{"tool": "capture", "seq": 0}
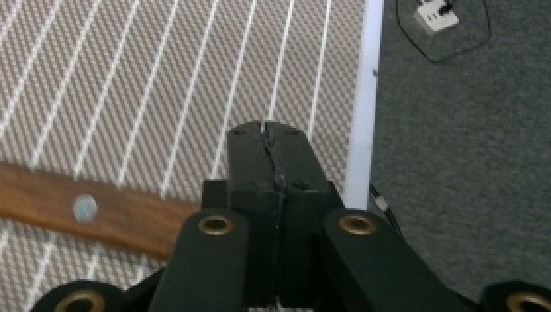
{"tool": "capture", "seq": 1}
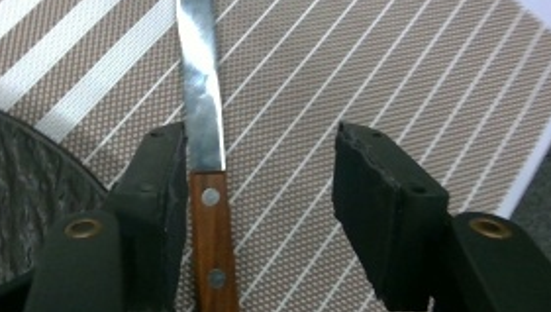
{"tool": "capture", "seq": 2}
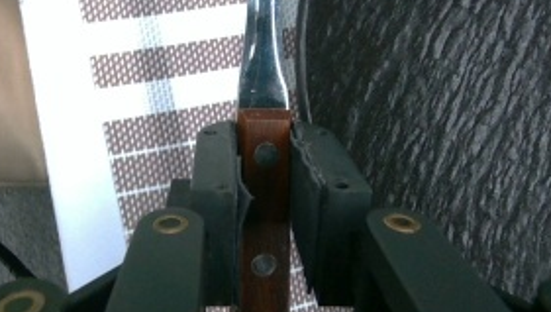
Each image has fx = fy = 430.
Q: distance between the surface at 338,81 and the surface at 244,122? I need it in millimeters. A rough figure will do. 52 mm
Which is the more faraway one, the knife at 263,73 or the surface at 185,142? the surface at 185,142
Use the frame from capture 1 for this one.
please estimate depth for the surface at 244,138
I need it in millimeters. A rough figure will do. 166 mm
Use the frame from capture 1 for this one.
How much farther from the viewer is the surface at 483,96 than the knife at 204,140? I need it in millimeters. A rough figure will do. 39 mm
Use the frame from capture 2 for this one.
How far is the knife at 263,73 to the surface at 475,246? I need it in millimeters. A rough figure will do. 106 mm
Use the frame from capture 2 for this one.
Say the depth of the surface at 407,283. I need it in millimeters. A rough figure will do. 61 mm
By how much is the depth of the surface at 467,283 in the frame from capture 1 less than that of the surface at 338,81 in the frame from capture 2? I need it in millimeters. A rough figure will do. 71 mm
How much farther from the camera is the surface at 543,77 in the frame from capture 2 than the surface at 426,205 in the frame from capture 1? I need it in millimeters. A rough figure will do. 98 mm
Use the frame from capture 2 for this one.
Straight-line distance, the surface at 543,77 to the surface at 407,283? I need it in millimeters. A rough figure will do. 149 mm
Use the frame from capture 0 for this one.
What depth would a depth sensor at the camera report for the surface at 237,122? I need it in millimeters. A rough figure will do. 128 mm
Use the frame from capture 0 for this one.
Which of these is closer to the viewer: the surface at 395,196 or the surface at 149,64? the surface at 149,64
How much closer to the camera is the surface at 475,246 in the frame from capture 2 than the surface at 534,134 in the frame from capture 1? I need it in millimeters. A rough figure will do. 41 mm
